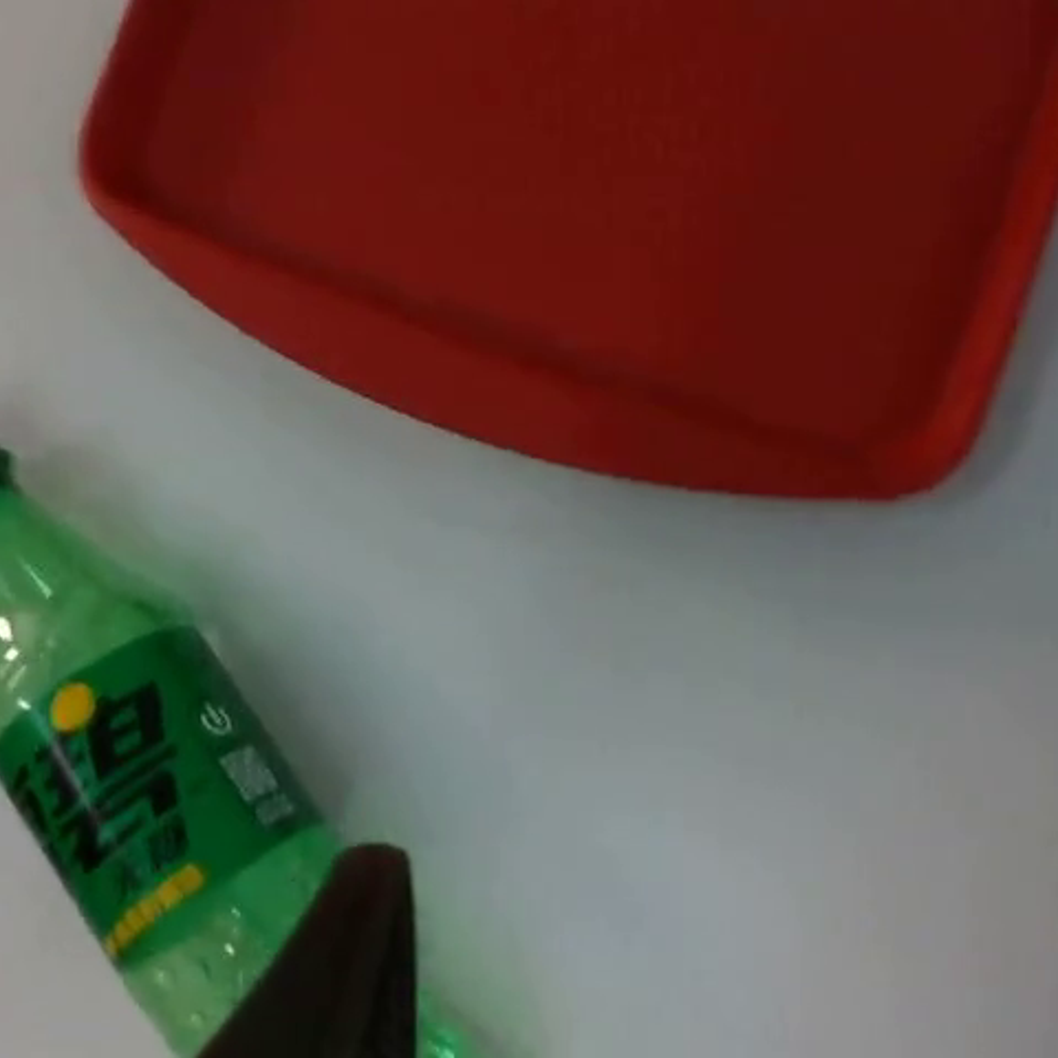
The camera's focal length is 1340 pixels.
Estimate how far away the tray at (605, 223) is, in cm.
35.3
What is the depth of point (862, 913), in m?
0.34
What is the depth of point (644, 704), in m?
0.35
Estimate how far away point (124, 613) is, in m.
0.34
